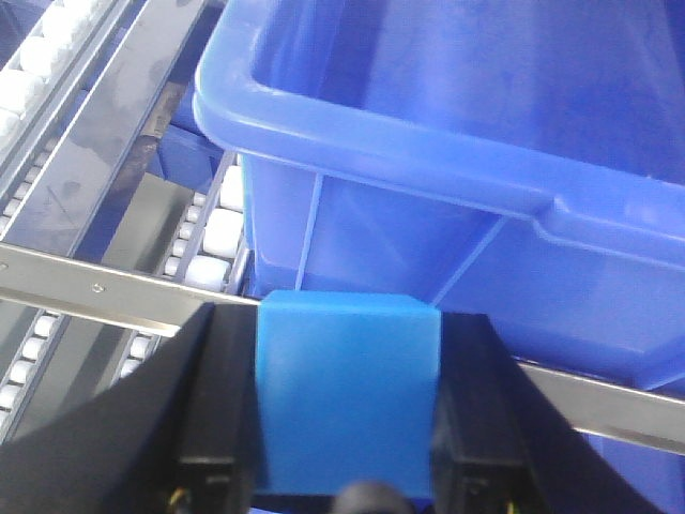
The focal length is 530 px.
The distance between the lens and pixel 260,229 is 10 inches.
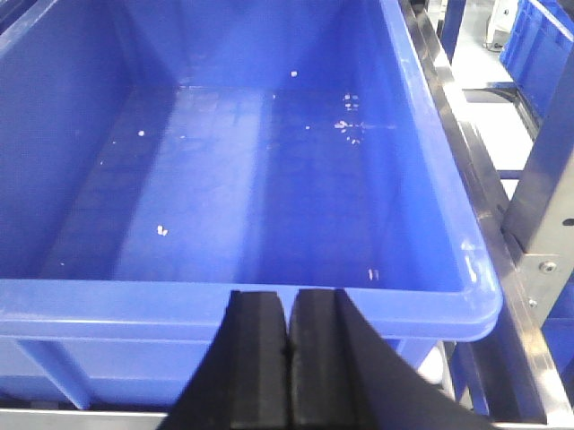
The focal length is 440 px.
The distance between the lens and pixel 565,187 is 14 inches.
